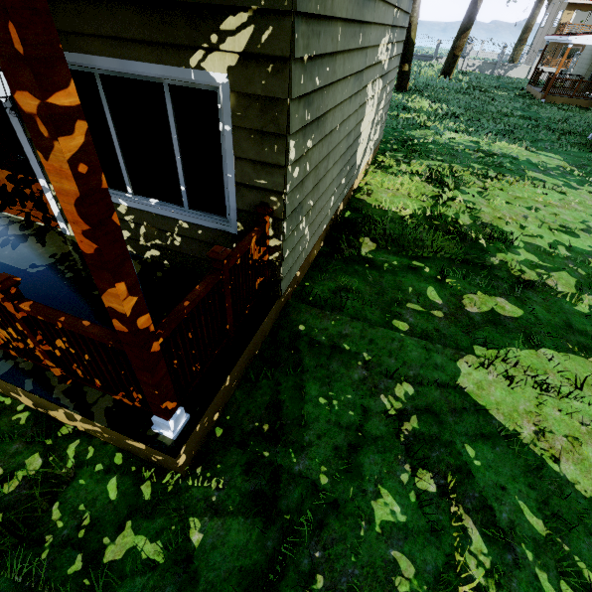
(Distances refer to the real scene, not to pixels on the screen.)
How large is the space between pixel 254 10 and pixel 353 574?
3.94m

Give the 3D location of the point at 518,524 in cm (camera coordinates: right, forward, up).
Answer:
(174, 247, -179)

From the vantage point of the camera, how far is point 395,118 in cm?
1306

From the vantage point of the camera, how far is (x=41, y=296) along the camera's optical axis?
3469 mm

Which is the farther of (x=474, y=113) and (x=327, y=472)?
(x=474, y=113)

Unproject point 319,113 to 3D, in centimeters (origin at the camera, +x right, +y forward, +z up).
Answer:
(23, 319, 182)

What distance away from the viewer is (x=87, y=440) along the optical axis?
8.97ft

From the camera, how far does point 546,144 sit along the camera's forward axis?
37.8ft

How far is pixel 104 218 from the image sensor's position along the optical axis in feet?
4.35

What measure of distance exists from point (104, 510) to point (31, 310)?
1579 millimetres

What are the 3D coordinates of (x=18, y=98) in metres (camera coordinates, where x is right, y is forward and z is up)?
(-0.89, 1.03, 0.63)

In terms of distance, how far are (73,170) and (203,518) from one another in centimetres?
245

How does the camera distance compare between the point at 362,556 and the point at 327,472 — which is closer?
the point at 362,556

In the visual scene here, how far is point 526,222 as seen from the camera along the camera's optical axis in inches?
262

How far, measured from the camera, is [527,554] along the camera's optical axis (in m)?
2.33

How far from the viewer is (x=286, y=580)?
2.14 m

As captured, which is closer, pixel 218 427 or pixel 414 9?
pixel 218 427

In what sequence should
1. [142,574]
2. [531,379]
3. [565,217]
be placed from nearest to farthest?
1. [142,574]
2. [531,379]
3. [565,217]

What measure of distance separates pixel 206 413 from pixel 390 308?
9.07 feet

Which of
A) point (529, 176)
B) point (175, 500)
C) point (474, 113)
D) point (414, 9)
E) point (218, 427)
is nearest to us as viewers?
point (175, 500)

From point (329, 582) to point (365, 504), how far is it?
57 cm

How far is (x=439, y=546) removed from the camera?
2.33 metres

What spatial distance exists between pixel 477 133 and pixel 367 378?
12.4 m
